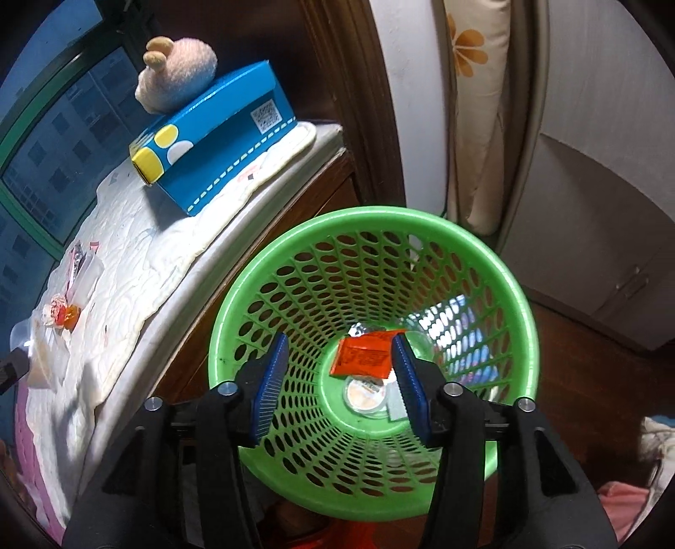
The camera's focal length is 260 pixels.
<question>Distance between the surface at (285, 256) and the surface at (298, 55) please
Report lengths in centimeters. Don't use digits.</question>
<answer>Twenty-one centimetres.</answer>
<question>How far off is the surface at (231, 356) from whoever took this picture in centimeters? Don't use digits.</question>
<answer>Twenty centimetres.</answer>
<question>For this image, determine the depth of the surface at (313, 458). Report lengths in centimeters. Don't use digits.</question>
<answer>Twenty centimetres.</answer>
<question>Tell me the distance between the camera and the surface at (417, 468). Report lengths in centimeters. Don't use digits.</question>
<answer>Seventeen centimetres.</answer>
<question>Let me check the distance from the surface at (313, 458) to the surface at (511, 409). Report lengths in centimeters. Don't use digits.</question>
<answer>Twenty centimetres.</answer>
